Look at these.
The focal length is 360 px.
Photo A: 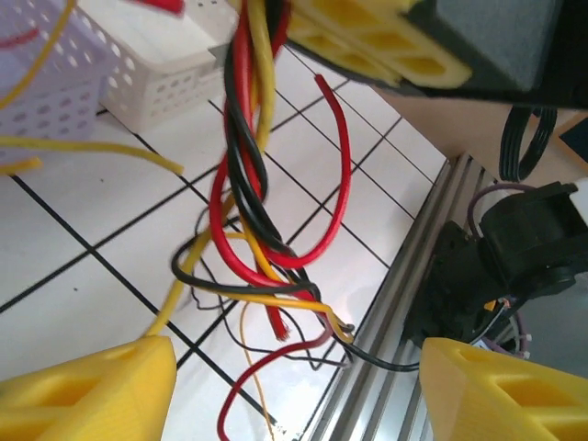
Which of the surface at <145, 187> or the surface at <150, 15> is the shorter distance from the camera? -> the surface at <145, 187>
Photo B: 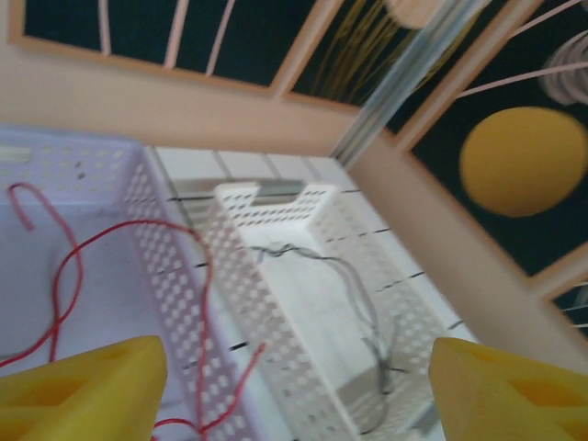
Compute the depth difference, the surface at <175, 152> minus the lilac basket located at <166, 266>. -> approximately 0.192 meters
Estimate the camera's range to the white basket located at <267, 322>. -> approximately 0.333 meters
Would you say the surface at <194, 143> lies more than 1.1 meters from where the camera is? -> nope
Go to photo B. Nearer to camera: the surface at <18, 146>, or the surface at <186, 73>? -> the surface at <18, 146>
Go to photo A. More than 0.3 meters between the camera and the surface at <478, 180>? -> yep
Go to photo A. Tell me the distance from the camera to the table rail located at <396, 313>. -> approximately 0.357 meters
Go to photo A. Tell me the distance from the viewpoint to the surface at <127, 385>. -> approximately 0.069 meters
